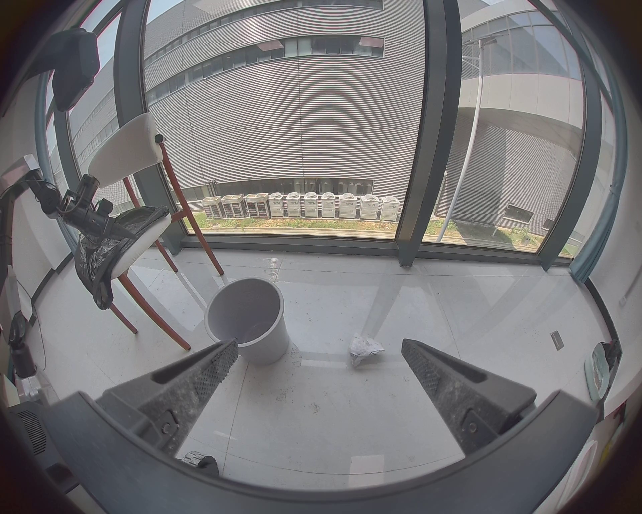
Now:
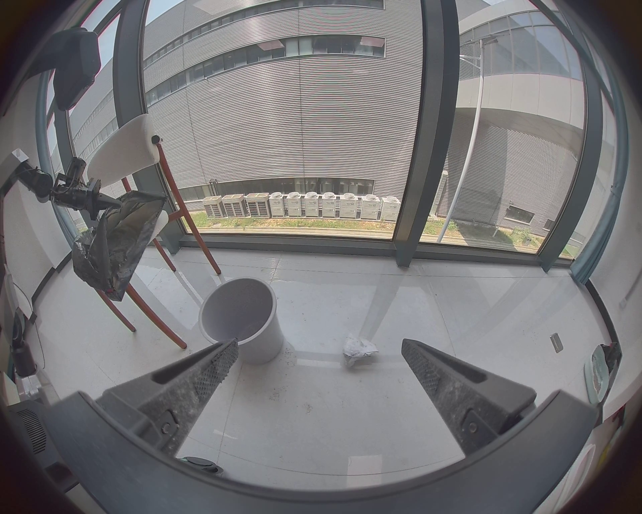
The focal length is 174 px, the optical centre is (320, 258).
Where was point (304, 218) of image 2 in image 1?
[303, 218]
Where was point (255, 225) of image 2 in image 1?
[255, 226]
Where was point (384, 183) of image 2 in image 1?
[383, 184]
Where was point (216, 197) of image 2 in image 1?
[216, 198]
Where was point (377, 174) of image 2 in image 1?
[375, 175]
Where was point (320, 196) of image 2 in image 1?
[319, 196]
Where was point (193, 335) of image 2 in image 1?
[196, 336]
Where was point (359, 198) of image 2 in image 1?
[358, 198]
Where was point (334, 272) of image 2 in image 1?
[337, 272]
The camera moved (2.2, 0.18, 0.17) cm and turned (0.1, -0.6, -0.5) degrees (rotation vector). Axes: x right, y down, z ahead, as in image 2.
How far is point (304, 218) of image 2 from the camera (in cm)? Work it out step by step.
Same point in image 1: (303, 218)
Lens distortion: small
With the camera's turn undone = (303, 218) rotated by (-0.1, 0.6, 0.5) degrees = (305, 218)
Parallax in x = 305 − 304 = 1 px, too small to triangulate
Depth by eye ≈ 90.5 cm
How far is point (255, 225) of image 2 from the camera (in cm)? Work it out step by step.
Same point in image 1: (255, 226)
Lens distortion: small
With the camera's turn undone = (255, 226) rotated by (-0.1, 0.6, 0.5) degrees = (257, 226)
Parallax in x = 257 − 255 = 2 px, too small to triangulate
Depth by eye ≈ 95.9 cm
